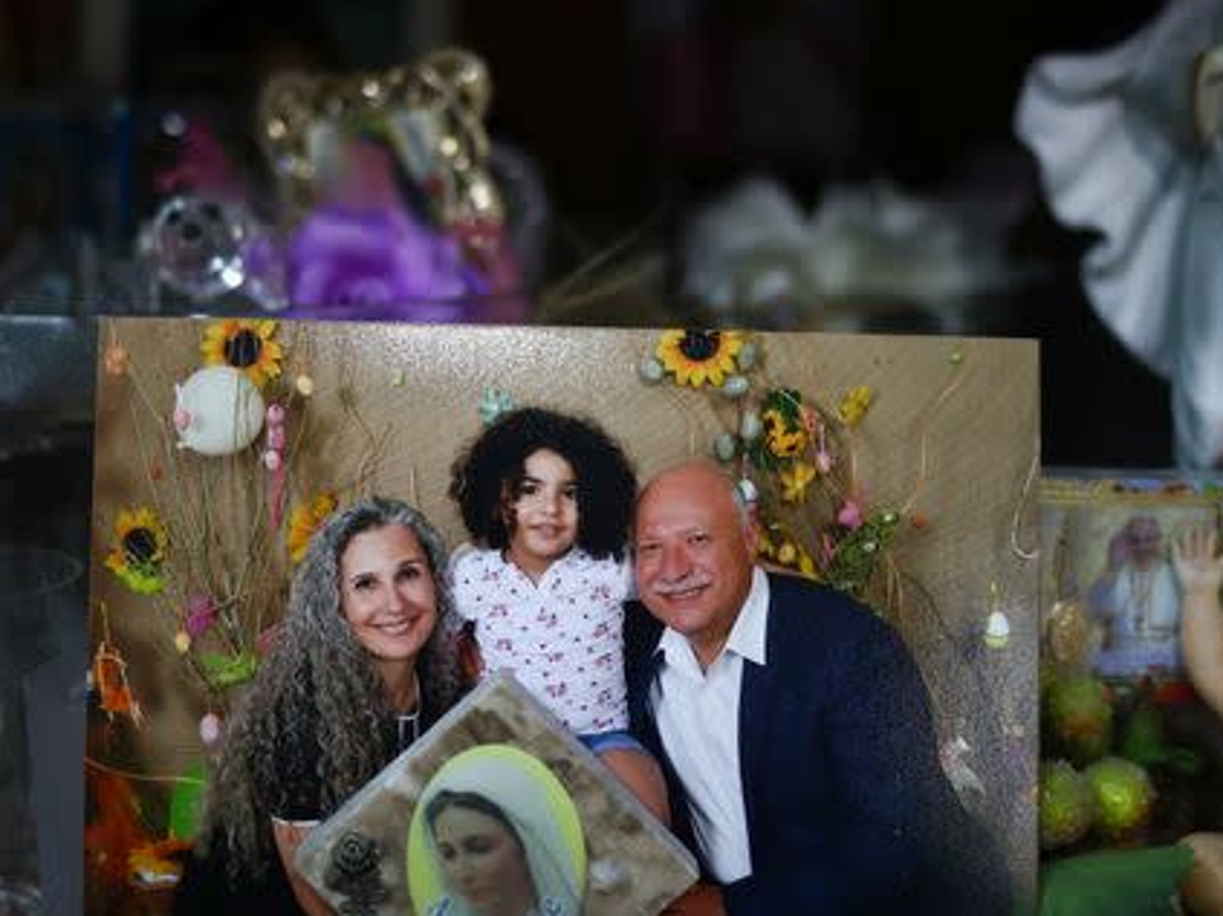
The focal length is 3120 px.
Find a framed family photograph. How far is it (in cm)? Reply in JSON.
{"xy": [562, 596], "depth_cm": 51.0}
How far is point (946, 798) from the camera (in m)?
0.510
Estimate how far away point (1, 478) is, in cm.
63.2
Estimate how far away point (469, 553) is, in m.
0.513
